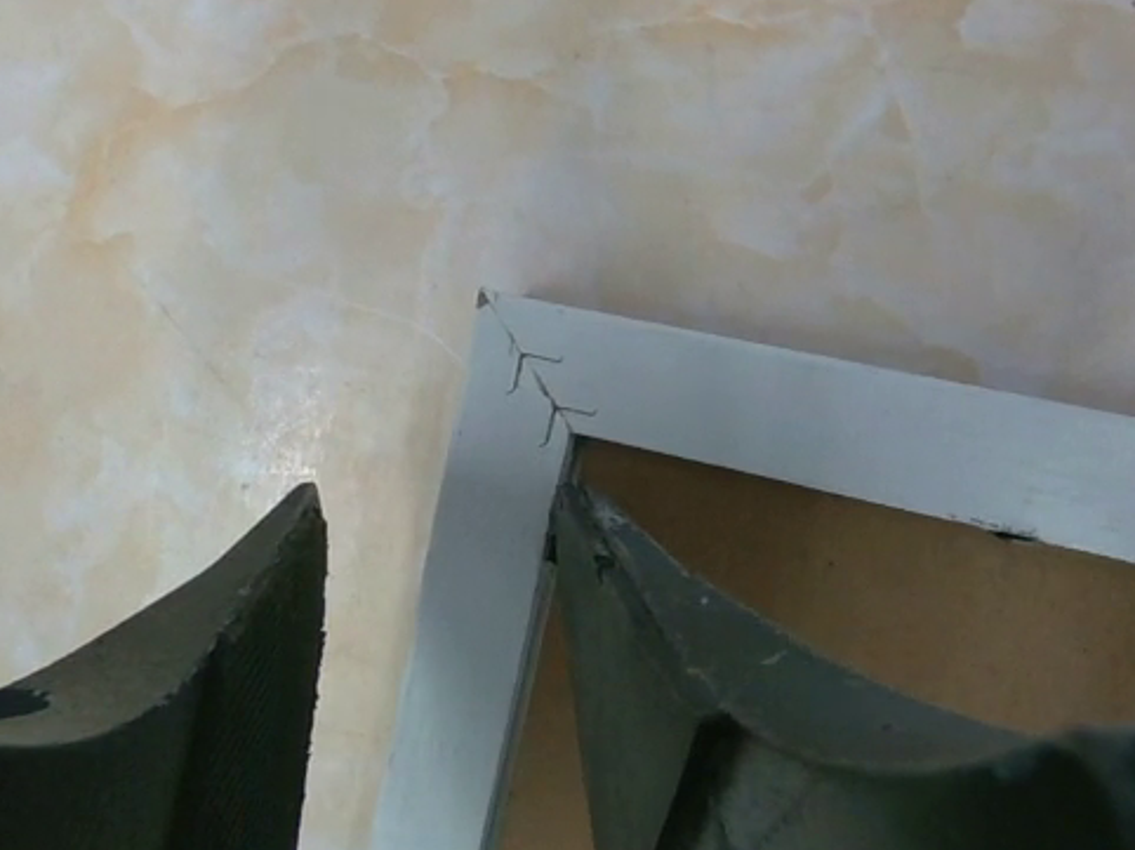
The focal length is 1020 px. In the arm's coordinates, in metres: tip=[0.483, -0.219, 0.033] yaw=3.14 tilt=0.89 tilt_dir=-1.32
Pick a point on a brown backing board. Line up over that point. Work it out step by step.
Brown backing board: at (1032, 634)
Going straight down, the gripper lands at: (452, 512)
Offset right in the image ≈ 0.079 m
Offset up in the image ≈ -0.014 m
Image right, in the arm's axes = (cos(yaw), sin(yaw)) = (cos(3.14), sin(3.14)) = (-1.000, 0.002)
Image up, in the arm's axes = (-sin(yaw), cos(yaw)) = (-0.002, -1.000)
Move = offset right × image right + offset up × image up = 0.079 × (-1.000, 0.002) + (-0.014) × (-0.002, -1.000) = (-0.079, 0.014) m
Goal = tip + move = (0.483, -0.219) + (-0.079, 0.014) = (0.404, -0.205) m
Length of the move = √((-0.079)² + 0.014²) = 0.080 m
Lined up before moving (within 0.02 m)? 0.080 ≥ 0.02, so no
